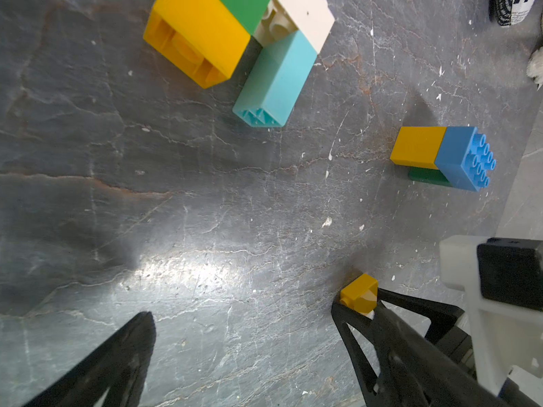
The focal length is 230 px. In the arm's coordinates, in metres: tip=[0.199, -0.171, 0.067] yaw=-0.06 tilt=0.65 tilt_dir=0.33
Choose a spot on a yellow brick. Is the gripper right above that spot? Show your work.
Yellow brick: pixel (194, 32)
Going straight down, the gripper lands at: (211, 266)
Gap right in the image ≈ -0.013 m
Gap up in the image ≈ 0.105 m
Image right, in the arm's axes = (cos(yaw), sin(yaw)) = (cos(-0.06), sin(-0.06)) = (0.998, -0.060)
Image up, in the arm's axes = (-sin(yaw), cos(yaw)) = (0.060, 0.998)
Move = gap right × image right + gap up × image up = -0.013 × (0.998, -0.060) + 0.105 × (0.060, 0.998) = (-0.007, 0.106) m
Goal = tip + move = (0.199, -0.171) + (-0.007, 0.106) = (0.192, -0.065) m
Length of the move = √((-0.007)² + 0.106²) = 0.106 m
Lined up (within 0.02 m)? 0.106 ≥ 0.02, so no
